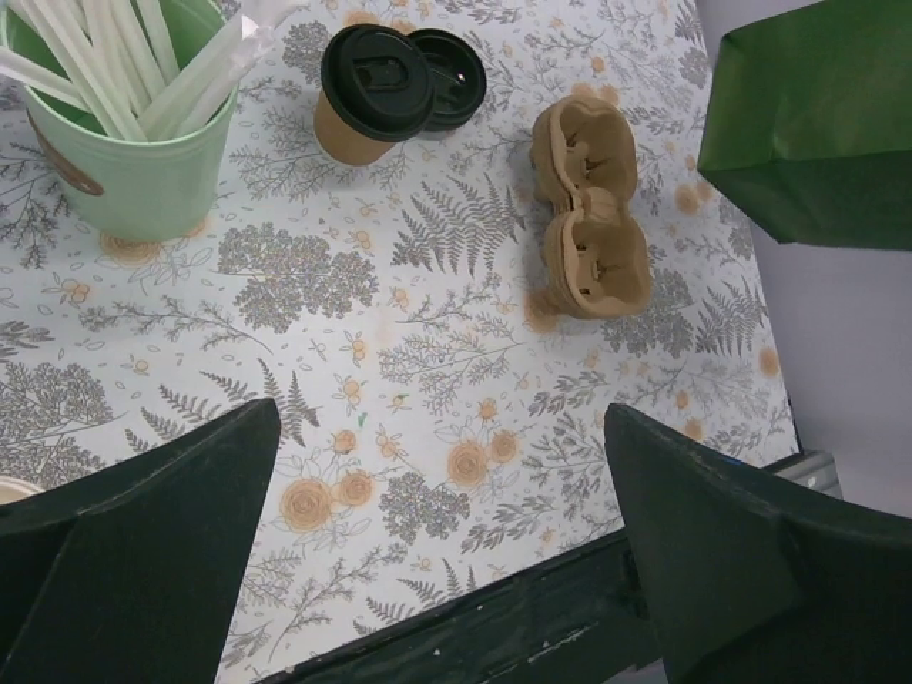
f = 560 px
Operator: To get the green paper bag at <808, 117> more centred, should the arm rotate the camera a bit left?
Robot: No.
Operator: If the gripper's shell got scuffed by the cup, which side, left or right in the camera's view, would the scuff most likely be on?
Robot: Left.
